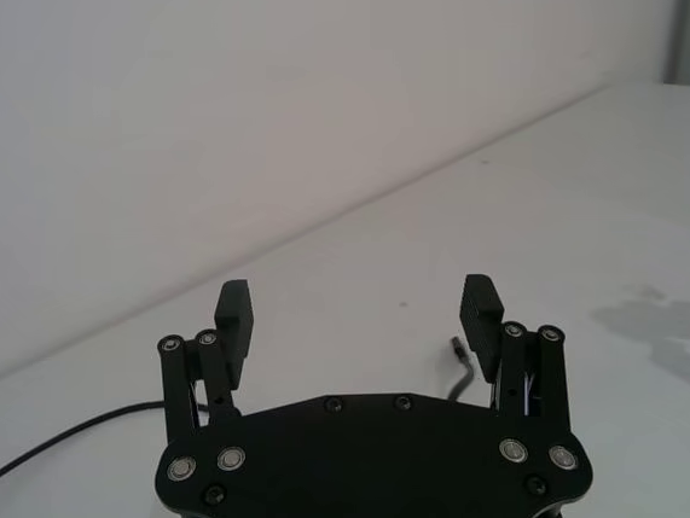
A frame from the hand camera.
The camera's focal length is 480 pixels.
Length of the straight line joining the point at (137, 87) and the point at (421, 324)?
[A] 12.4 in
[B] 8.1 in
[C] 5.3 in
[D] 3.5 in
A

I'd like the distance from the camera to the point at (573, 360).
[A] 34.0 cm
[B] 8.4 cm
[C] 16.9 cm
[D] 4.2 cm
A

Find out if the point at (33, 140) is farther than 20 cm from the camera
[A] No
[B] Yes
B

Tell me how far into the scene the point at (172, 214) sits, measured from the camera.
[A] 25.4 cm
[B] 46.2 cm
B

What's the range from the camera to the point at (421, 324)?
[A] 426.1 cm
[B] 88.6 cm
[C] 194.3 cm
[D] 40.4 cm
D

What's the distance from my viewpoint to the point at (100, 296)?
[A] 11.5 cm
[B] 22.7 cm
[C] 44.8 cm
C

